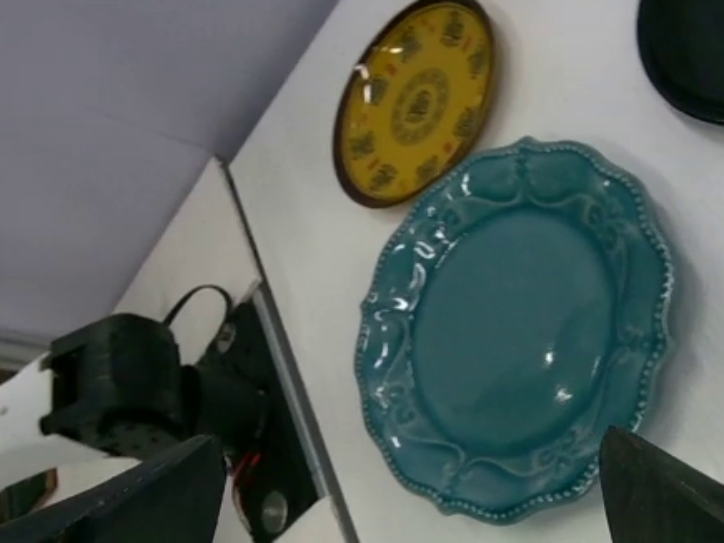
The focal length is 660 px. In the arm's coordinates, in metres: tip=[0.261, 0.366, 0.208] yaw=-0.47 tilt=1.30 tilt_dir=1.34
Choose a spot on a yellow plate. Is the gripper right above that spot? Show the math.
Yellow plate: pixel (415, 105)
Going straight down, the gripper lands at: (703, 509)
Offset right in the picture ≈ -0.153 m
Offset up in the picture ≈ 0.289 m
Picture right, in the arm's axes = (cos(yaw), sin(yaw)) = (cos(-0.47), sin(-0.47)) = (0.892, -0.453)
Picture up, in the arm's axes = (-sin(yaw), cos(yaw)) = (0.453, 0.892)
Move = offset right × picture right + offset up × picture up = -0.153 × (0.892, -0.453) + 0.289 × (0.453, 0.892) = (-0.006, 0.327) m
Goal = tip + move = (0.261, 0.366) + (-0.006, 0.327) = (0.255, 0.693) m
Distance to move = √((-0.006)² + 0.327²) = 0.327 m
Lined up (within 0.02 m)? 0.327 ≥ 0.02, so no
